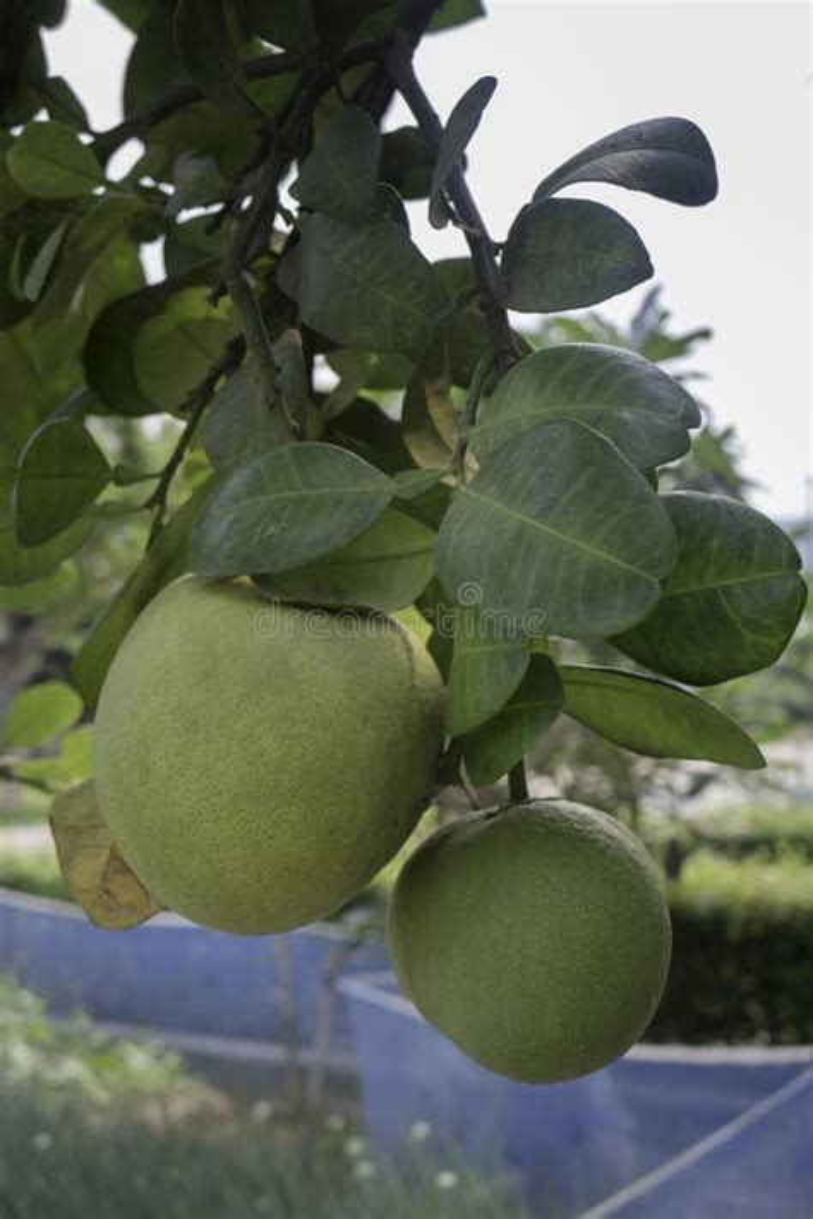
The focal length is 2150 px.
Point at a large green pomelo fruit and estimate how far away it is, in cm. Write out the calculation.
Pixel: (261, 751)
Opposite edges: (120, 851), (422, 645)
Size in pixels = sqrt((422 - 120)^2 + (851 - 645)^2) = 366 px
Physical size ≈ 16.2 cm
Distance = focal length * physical size / size in pixels = 2150 * 16.2 / 366 = 95.2 cm
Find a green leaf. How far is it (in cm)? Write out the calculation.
Pixel: (558, 535)
Opposite edges: (448, 511), (669, 559)
Size in pixels = sqrt((669 - 448)^2 + (559 - 511)^2) = 226 px
Physical size ≈ 8.7 cm
Distance = focal length * physical size / size in pixels = 2150 * 8.7 / 226 = 82.8 cm
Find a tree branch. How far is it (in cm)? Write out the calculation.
Pixel: (455, 189)
Opposite edges: (407, 4), (513, 360)
Size in pixels = sqrt((513 - 407)^2 + (360 - 4)^2) = 371 px
Physical size ≈ 16.8 cm
Distance = focal length * physical size / size in pixels = 2150 * 16.8 / 371 = 97.4 cm
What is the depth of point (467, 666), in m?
0.894
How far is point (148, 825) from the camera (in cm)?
96.2
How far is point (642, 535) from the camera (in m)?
0.813
